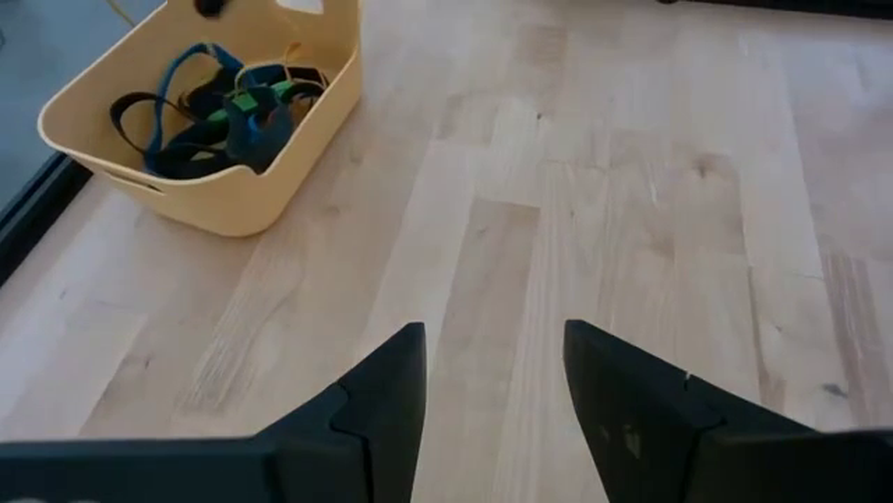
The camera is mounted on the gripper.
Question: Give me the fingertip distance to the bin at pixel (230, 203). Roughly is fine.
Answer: around 22cm

